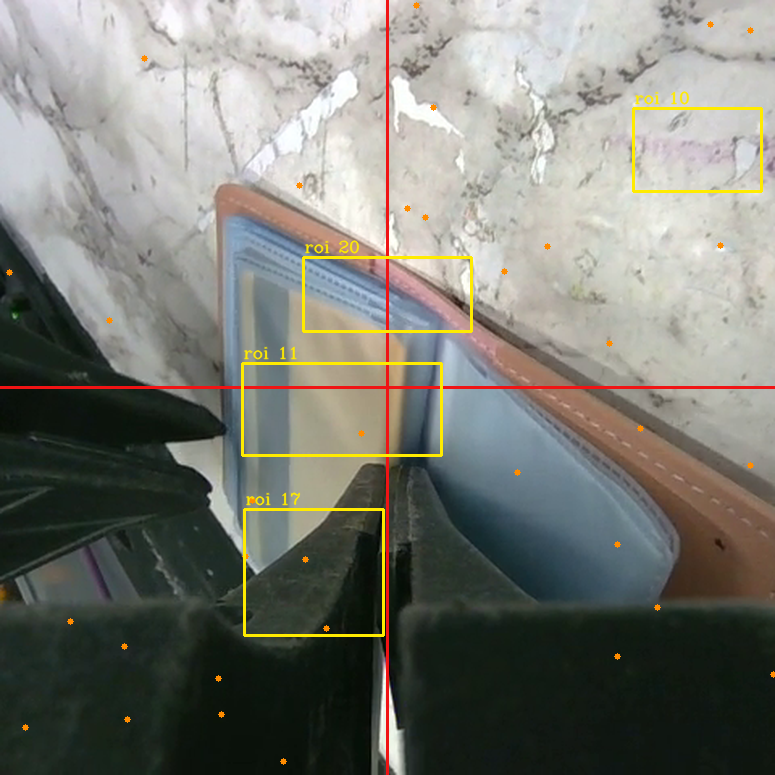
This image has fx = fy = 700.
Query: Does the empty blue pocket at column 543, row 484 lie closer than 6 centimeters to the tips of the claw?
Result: yes
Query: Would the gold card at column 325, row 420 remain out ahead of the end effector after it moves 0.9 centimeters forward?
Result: yes
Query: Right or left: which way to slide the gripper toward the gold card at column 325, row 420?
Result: left
